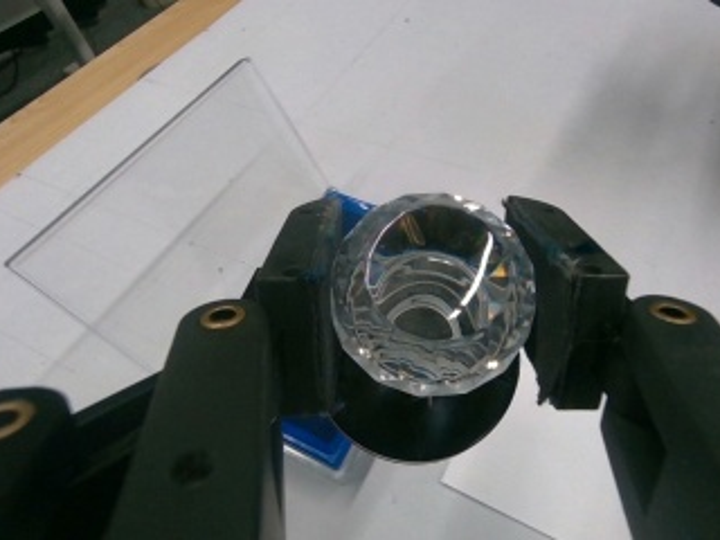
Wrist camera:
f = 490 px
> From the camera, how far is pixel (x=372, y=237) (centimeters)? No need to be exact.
10 cm
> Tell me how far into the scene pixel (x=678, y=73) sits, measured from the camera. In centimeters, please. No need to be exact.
34 cm
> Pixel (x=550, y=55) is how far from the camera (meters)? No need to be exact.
0.37 m
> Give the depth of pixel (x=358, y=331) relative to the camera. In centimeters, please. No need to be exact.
9 cm
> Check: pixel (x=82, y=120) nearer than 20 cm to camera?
no
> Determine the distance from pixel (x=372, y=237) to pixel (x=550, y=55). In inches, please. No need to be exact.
14 in
